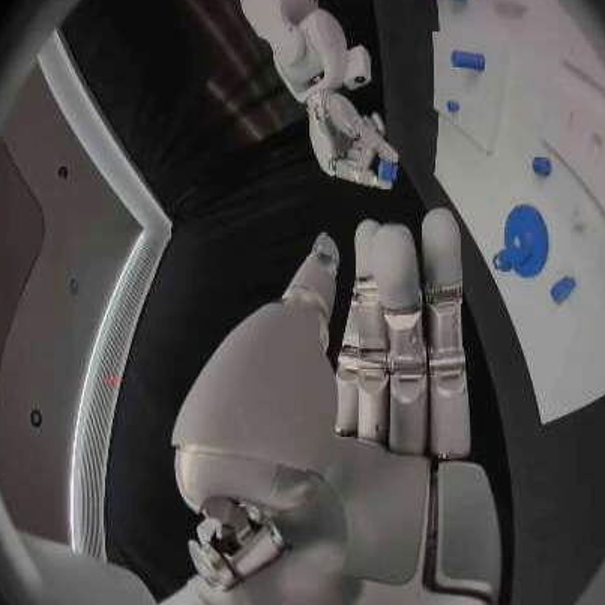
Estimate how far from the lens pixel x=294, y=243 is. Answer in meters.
Close to 0.924m.
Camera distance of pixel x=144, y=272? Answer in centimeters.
Looks like 134.1cm.
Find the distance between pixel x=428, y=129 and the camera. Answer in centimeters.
I'd estimate 31.0cm.
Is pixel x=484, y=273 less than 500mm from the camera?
yes
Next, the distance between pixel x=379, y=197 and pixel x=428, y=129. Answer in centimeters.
Just about 58.8cm.
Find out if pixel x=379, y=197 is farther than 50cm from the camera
yes
